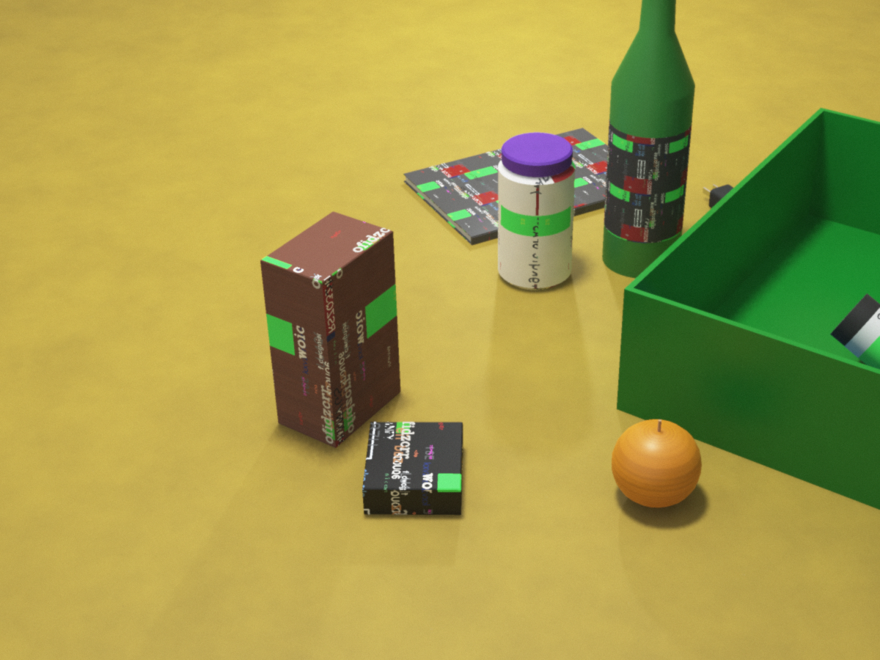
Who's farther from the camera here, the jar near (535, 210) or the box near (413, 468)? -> The jar.
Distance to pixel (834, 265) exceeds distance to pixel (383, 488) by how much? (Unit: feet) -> Around 1.0 ft.
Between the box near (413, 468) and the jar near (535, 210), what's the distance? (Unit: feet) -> Around 1.0 ft.
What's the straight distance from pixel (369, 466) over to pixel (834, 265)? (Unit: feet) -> Around 1.8 ft.
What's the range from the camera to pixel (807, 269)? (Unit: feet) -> Around 4.4 ft.
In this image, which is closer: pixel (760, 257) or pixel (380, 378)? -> Pixel (380, 378).
